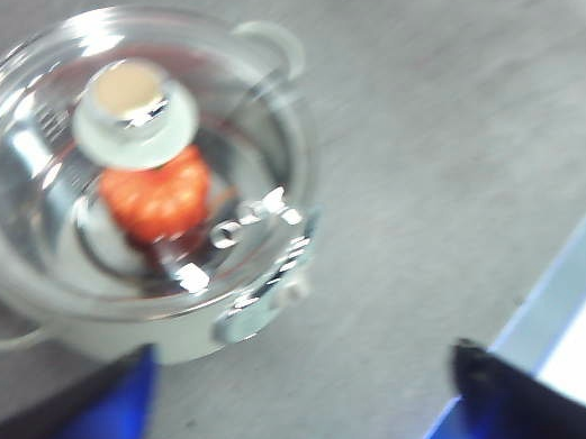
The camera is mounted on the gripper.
### If the gripper ignored the item closer to the image's bottom edge, which of the knob or the pumpkin would it pick?
the knob

### To grab the knob, should the operator jog the gripper to the left or right, as seen in the camera image?
left

### A person stands in front of the camera, facing it. Which of their hands, right or left, is nearer to the knob?
right

### Pulling the pumpkin to centre it in the picture: is the leading edge its right or left side?
right

